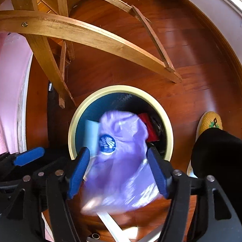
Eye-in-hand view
Prompt: Along the viewing direction, how far away is the floor @ [190, 82] in mm? Just the number.
Response: 429

Prompt: How far is the bin @ [168, 130] from me, looking through this camera in mm? Just the number.
Response: 212

Prompt: By how much does the camera's distance to the point at [141, 25] exceed its distance to the point at [109, 89] in mm? Just the number.
Response: 275

Prompt: How far back from the lens is the point at [181, 29] in mm? Just the number.
Response: 442

Prompt: From the camera's point of view, which is nearer: the point at [90, 118] or the point at [165, 119]?
Response: point at [165, 119]

